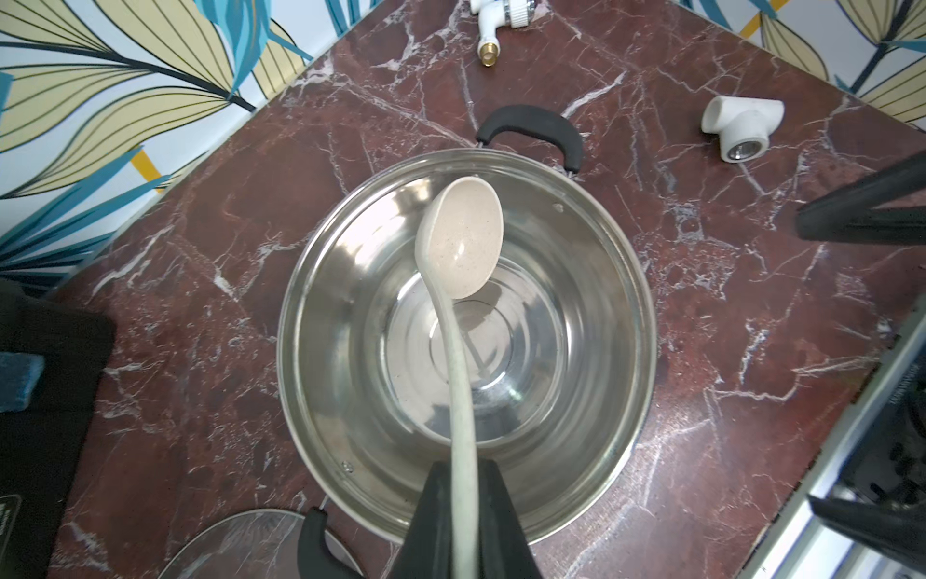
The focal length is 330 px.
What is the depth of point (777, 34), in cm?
43.2
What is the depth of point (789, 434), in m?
0.29
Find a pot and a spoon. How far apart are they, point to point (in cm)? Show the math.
Pot: pixel (557, 324), depth ≈ 32.9 cm
Spoon: pixel (458, 242), depth ≈ 25.8 cm
Gap across the image ≈ 12.1 cm
Depth gap = 32.9 − 25.8 = 7.1 cm
Total distance = √(gap across the image² + depth gap²) = √(12.1² + 7.1²) = 14.0 cm
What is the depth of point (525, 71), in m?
0.42
